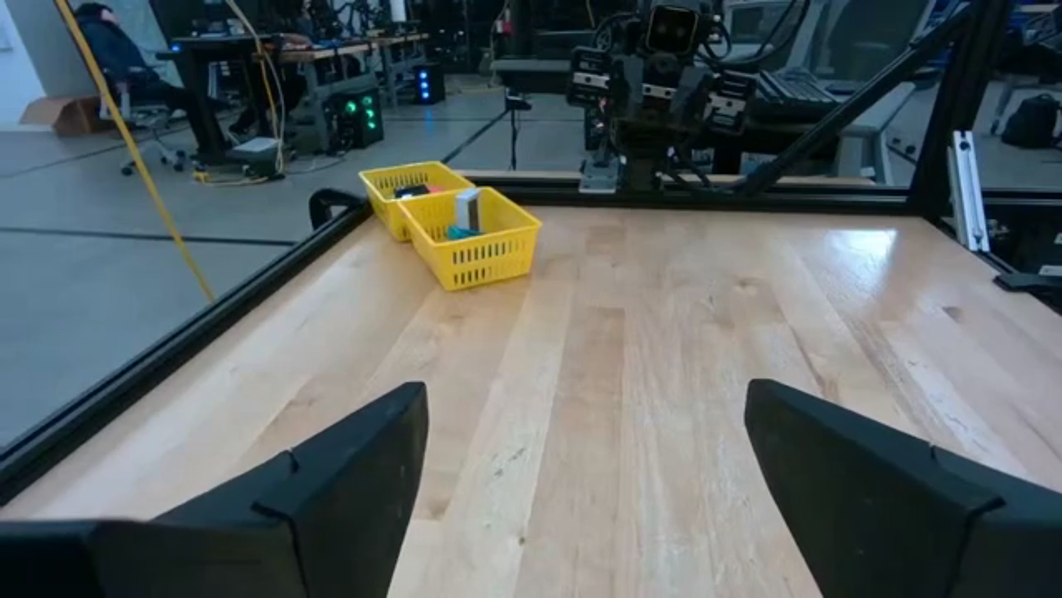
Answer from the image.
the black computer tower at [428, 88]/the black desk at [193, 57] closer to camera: The black desk.
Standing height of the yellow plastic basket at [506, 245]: 0.055 m.
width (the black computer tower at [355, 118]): 0.404 m.
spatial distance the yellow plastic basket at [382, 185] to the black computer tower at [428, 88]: 4.728 m.
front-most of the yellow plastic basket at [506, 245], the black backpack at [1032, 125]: The yellow plastic basket.
